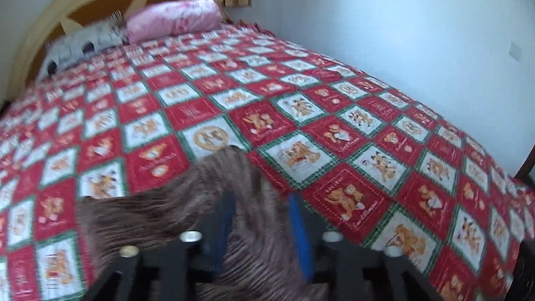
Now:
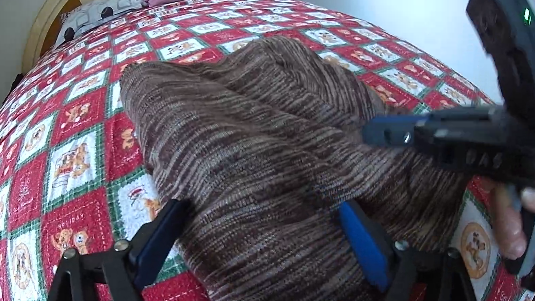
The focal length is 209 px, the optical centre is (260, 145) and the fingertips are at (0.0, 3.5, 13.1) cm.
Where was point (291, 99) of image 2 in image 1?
[227, 254]
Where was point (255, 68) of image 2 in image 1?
[194, 212]
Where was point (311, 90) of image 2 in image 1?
[248, 242]
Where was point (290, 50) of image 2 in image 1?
[234, 179]
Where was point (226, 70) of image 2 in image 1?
[168, 208]
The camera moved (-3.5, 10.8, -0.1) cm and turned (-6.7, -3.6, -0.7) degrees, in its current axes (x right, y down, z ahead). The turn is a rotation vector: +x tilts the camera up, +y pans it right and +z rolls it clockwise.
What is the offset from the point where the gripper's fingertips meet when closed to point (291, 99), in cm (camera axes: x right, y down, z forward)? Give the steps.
In image 1: (227, 254)
Lens distortion: too large to triangulate
Estimated depth ≈ 16.2 cm
Right of the camera = (x − centre x) × depth ÷ focal length = (291 − 260) × 16.2 ÷ 209 = 2.4 cm
Down from the camera = (y − centre y) × depth ÷ focal length = (99 − 145) × 16.2 ÷ 209 = -3.6 cm
From the fingertips = (right, down, depth) − fingertips = (2.4, -3.6, 16.2) − (0.0, 3.5, 13.1) = (2.4, -7.1, 3.1) cm
Would closing now pinch that exact spot? no
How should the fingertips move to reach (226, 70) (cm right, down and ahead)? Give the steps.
In image 1: (168, 208)
Lens distortion: too large to triangulate
Estimated depth ≈ 18.7 cm
Right of the camera ≈ -3.3 cm
Down from the camera ≈ -7.0 cm
From the fingertips = (right, down, depth) − fingertips = (-3.3, -7.0, 18.7) − (0.0, 3.5, 13.1) = (-3.3, -10.5, 5.6) cm
Would closing now pinch that exact spot? no
